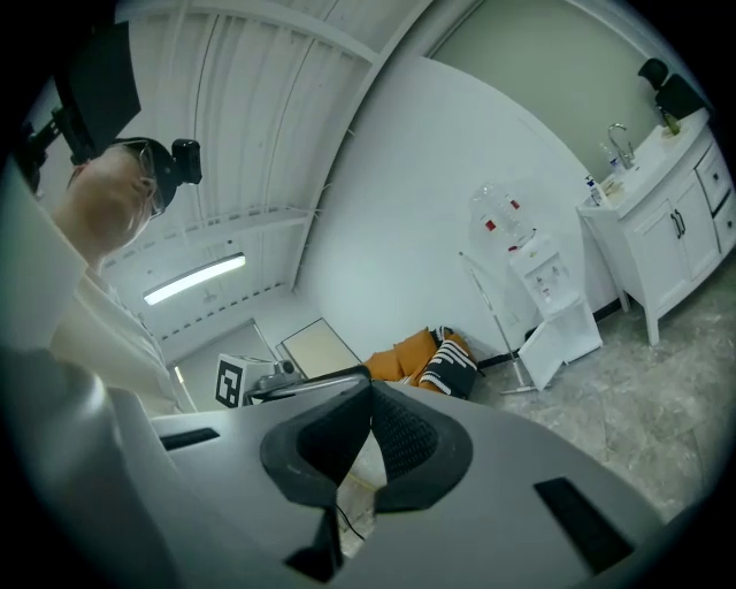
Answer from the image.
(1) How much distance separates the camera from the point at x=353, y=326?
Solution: approx. 275 centimeters
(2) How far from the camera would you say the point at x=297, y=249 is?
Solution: approx. 271 centimeters
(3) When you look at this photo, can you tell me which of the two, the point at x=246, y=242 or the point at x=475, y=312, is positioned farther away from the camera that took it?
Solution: the point at x=246, y=242
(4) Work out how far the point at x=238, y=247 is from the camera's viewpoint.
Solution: approx. 199 centimeters
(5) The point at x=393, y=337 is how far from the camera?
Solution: approx. 223 centimeters
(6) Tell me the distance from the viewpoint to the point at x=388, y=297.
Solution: approx. 203 centimeters
